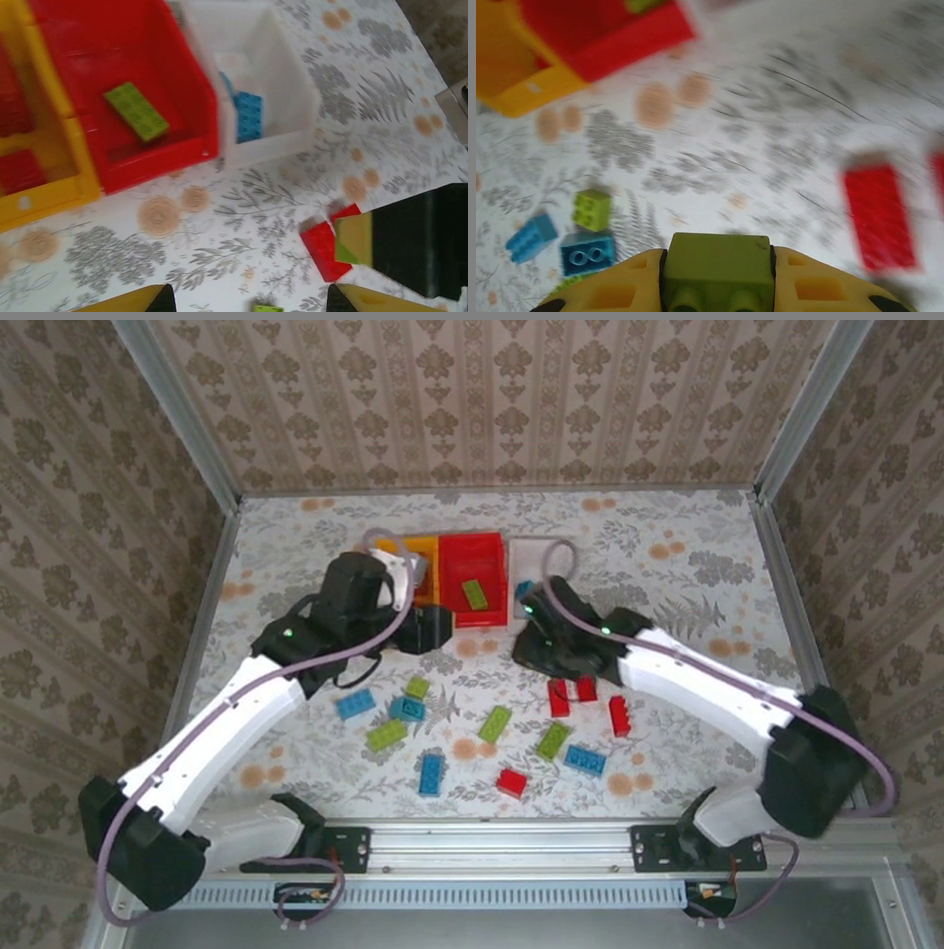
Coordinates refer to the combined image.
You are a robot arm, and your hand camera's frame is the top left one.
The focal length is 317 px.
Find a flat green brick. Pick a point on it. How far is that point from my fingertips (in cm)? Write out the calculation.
Where the fingertips would meet: at (251, 299), depth ~ 9.4 cm
Flat green brick: at (137, 111), depth ~ 32.3 cm
Forward = object depth - fingertip depth = 32.3 - 9.4 = 22.9 cm
Right of the fingertips ~ -11.2 cm
Down from the fingertips ~ -10.8 cm
Straight-line distance = sqrt(forward**2 + right**2 + down**2) = sqrt(22.9**2 + (-11.2)**2 + (-10.8)**2) = 27.7 cm
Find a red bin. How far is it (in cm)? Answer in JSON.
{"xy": [157, 168], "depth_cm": 29.9}
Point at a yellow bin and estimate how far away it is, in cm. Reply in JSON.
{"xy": [32, 203], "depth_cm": 24.7}
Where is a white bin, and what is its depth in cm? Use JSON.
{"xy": [267, 146], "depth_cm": 34.8}
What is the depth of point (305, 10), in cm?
52.0
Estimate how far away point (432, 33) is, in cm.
66.9
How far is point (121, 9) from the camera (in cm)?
31.3
